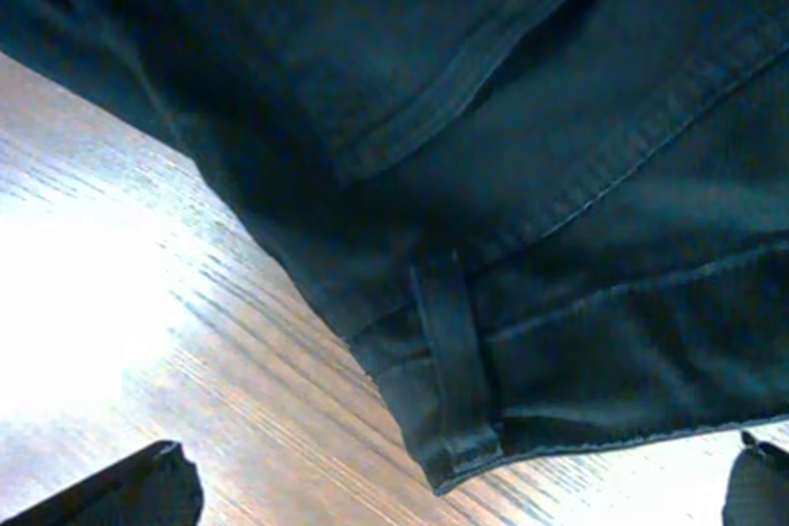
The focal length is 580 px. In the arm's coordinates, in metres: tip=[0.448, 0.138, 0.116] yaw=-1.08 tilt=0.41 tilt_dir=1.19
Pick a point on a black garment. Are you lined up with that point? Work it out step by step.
Black garment: pixel (621, 172)
Spot straight below the gripper: (549, 324)
Offset right in the image ≈ 0.022 m
Offset up in the image ≈ 0.053 m
Image right, in the arm's axes = (cos(yaw), sin(yaw)) = (cos(-1.08), sin(-1.08)) = (0.471, -0.882)
Image up, in the arm's axes = (-sin(yaw), cos(yaw)) = (0.882, 0.471)
Move = offset right · image right + offset up · image up = 0.022 · (0.471, -0.882) + 0.053 · (0.882, 0.471) = (0.057, 0.006) m
New position = tip + move = (0.448, 0.138) + (0.057, 0.006) = (0.505, 0.144) m
Length of the move = √(0.057² + 0.006²) = 0.057 m
Lined up (within 0.02 m)? 0.057 ≥ 0.02, so no
